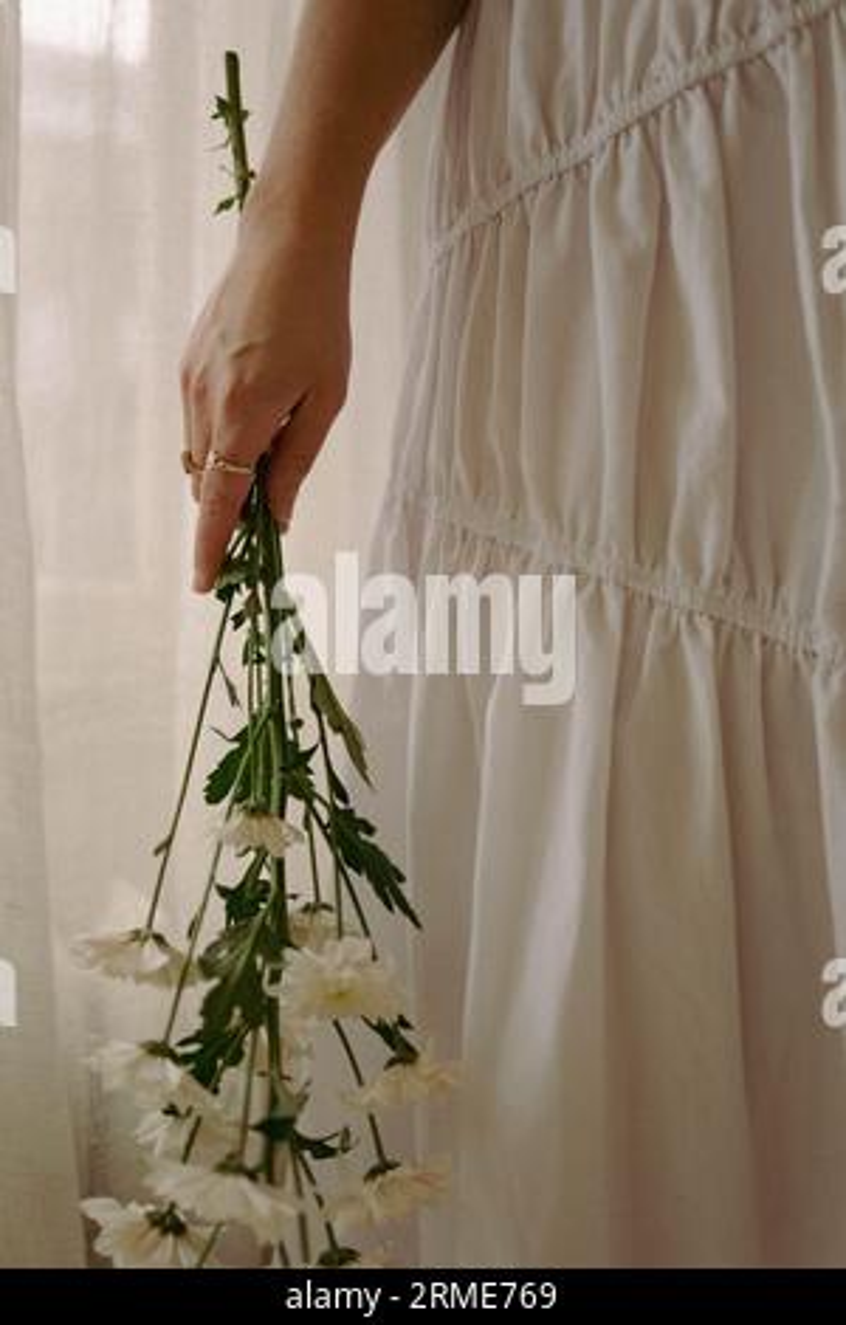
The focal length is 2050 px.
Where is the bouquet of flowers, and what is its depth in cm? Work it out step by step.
Location: (263, 959)
Edges: (238, 63), (272, 1264)
Span in pixels = sqrt((272 - 238)^2 + (1264 - 63)^2) = 1201 px
Actual span ≈ 57.7 cm
Depth = focal length * actual span / span in pixels = 2050 * 57.7 / 1201 = 98.5 cm
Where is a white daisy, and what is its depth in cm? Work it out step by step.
Location: (227, 1199)
Edges: (150, 1174), (291, 1219)
Span in pixels = sqrt((291 - 150)^2 + (1219 - 1174)^2) = 148 px
Actual span ≈ 6.3 cm
Depth = focal length * actual span / span in pixels = 2050 * 6.3 / 148 = 87.3 cm
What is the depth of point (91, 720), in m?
1.353
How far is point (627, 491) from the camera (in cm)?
107.9
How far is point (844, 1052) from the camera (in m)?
1.045
